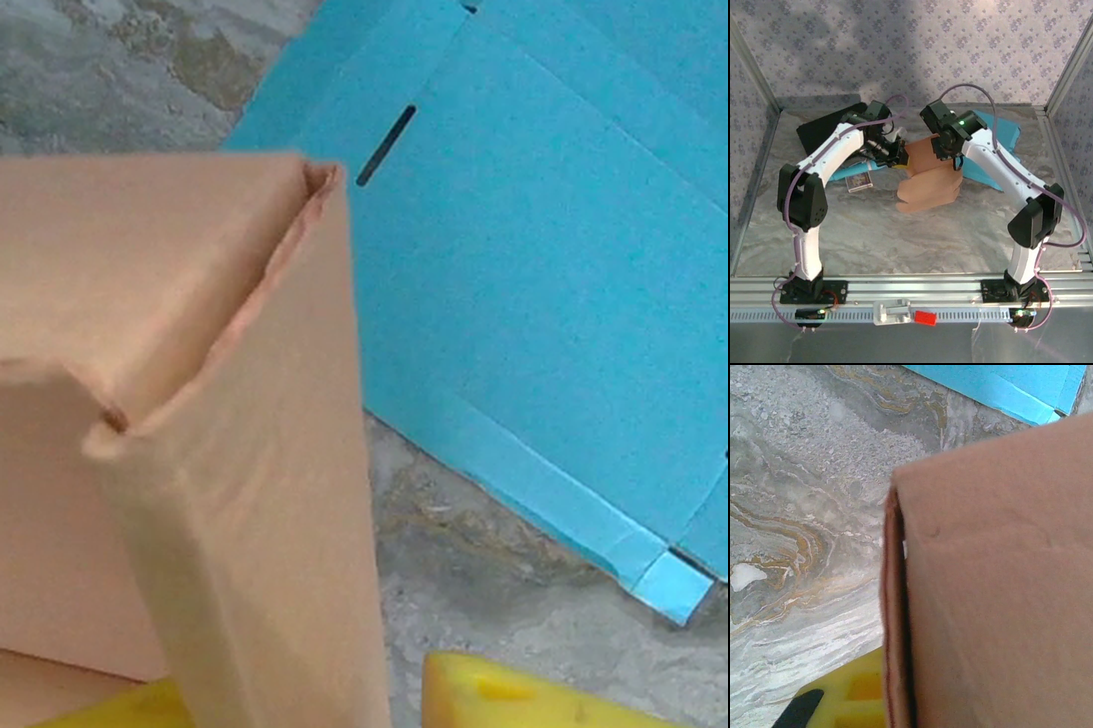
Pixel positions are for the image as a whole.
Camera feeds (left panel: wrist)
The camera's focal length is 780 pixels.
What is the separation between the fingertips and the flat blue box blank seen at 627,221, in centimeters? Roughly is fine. 28 cm in a straight line.
